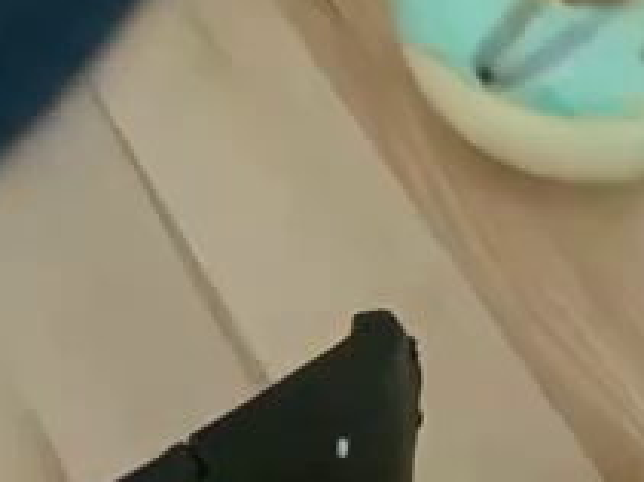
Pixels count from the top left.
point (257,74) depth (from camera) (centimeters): 23
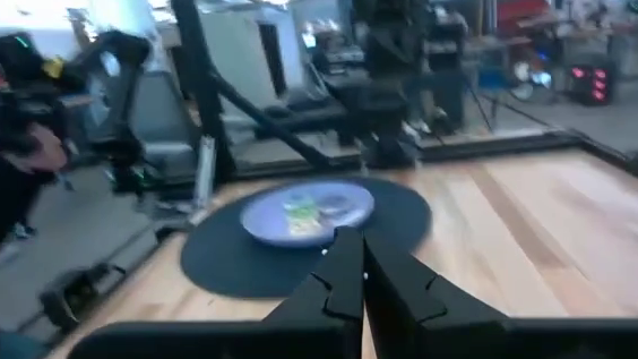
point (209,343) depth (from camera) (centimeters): 4
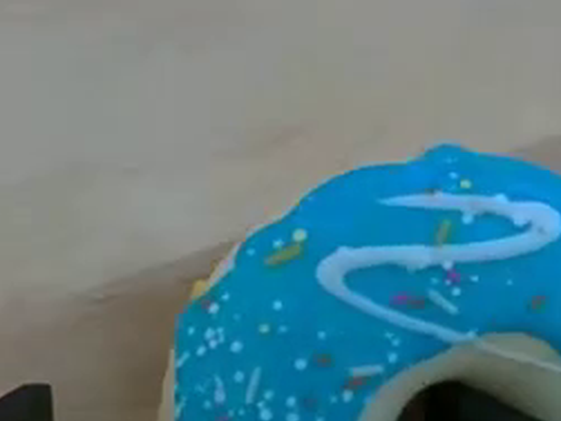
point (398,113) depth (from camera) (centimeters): 13
